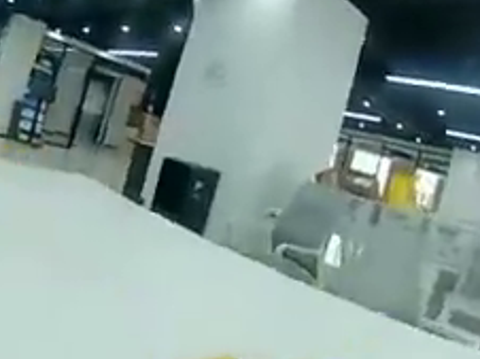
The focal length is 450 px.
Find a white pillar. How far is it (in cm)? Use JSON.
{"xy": [272, 47], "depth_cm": 324.7}
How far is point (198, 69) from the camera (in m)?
3.592
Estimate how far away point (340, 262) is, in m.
2.329
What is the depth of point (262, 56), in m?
3.272
